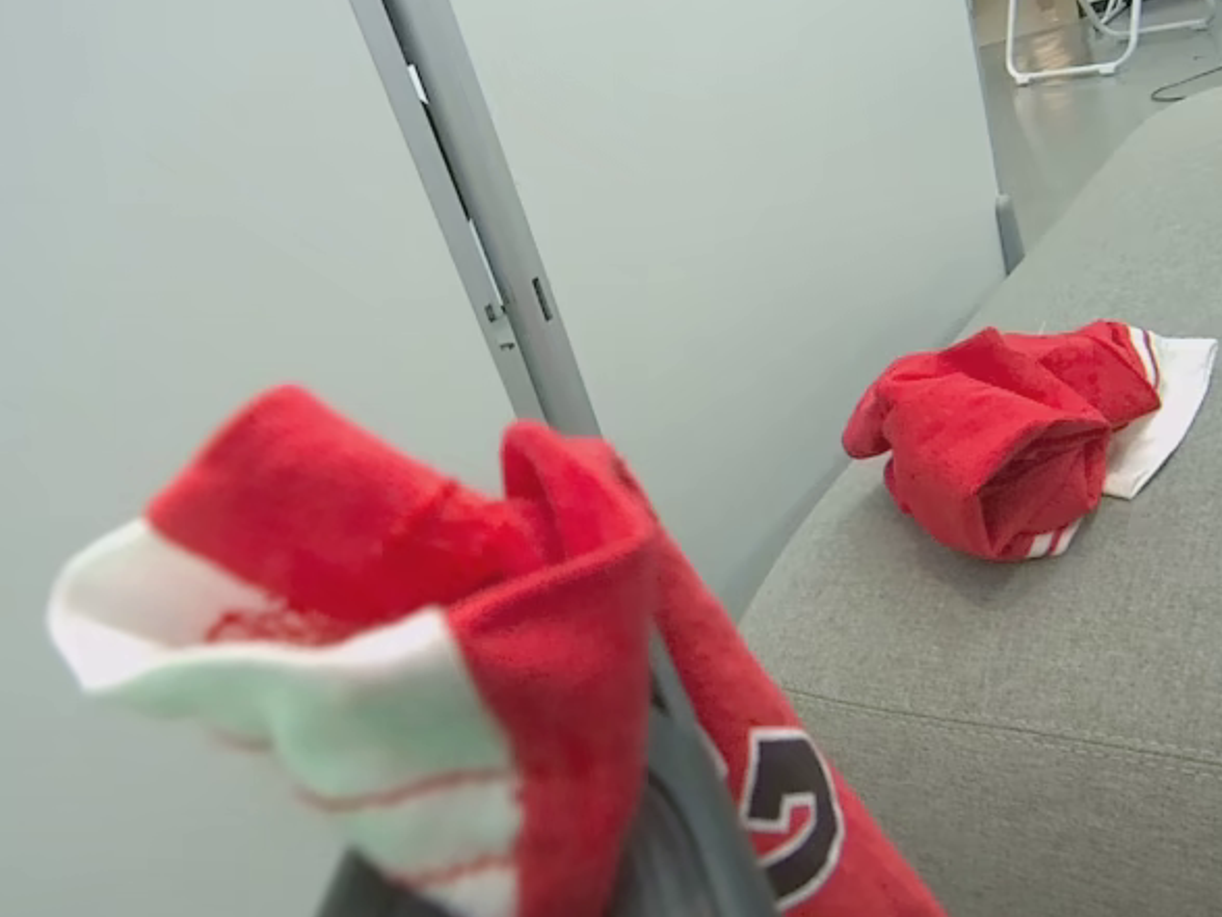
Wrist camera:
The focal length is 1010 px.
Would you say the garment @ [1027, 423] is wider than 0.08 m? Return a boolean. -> true
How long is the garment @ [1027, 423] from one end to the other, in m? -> about 0.169 m
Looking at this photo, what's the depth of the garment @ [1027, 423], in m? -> about 0.438 m
